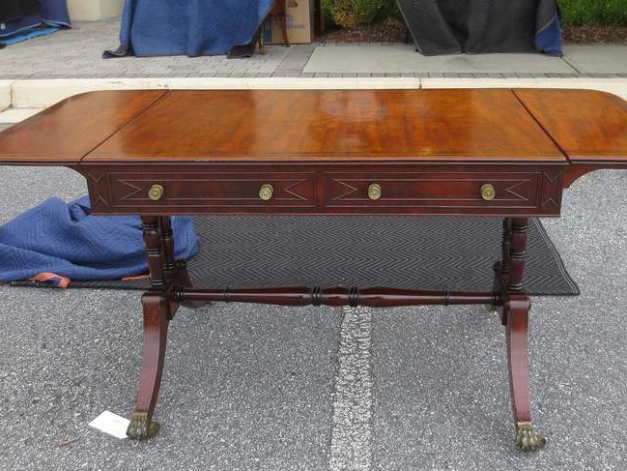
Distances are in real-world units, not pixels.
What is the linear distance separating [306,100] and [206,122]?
41 cm

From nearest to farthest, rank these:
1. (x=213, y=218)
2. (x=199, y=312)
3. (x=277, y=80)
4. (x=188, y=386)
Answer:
(x=188, y=386), (x=199, y=312), (x=213, y=218), (x=277, y=80)

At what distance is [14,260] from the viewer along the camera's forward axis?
3061 mm

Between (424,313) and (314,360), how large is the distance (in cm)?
55

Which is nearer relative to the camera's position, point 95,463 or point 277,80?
point 95,463

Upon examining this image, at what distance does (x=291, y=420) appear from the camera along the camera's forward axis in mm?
2129

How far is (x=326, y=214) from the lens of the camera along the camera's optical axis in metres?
1.79

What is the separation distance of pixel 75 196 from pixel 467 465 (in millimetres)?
2938

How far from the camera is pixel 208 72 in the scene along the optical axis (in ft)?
19.8

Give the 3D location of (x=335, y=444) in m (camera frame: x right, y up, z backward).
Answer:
(0.07, -0.63, -2.01)

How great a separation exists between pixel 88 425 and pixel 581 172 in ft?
5.47

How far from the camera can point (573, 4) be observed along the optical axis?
7.12m

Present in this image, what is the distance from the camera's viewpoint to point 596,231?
3.39 meters

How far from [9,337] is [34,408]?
0.51 metres

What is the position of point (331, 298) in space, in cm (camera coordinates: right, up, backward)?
(6, -21, -226)

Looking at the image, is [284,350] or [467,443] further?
[284,350]

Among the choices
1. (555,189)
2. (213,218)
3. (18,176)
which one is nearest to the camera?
(555,189)

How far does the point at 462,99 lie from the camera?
7.63 ft

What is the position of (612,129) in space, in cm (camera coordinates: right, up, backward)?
(86, 31, -188)

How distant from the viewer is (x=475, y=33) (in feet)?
20.5

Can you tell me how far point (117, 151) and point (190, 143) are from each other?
20 centimetres

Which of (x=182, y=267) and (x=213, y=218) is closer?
(x=182, y=267)

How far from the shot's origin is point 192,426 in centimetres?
211
